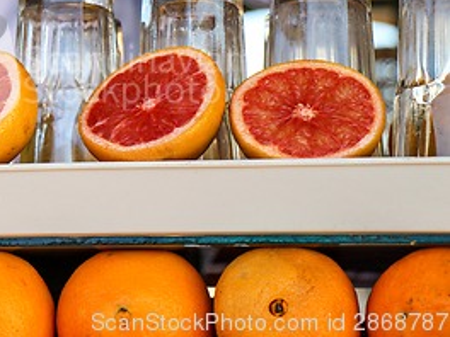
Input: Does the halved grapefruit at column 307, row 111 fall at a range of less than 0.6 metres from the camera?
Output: no
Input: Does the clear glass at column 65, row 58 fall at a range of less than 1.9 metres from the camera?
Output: yes
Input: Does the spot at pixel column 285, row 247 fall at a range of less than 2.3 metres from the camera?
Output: yes
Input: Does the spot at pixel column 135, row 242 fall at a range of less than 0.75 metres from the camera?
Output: no
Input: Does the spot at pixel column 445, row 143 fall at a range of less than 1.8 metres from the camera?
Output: yes
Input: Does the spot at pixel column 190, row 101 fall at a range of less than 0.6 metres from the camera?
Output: no
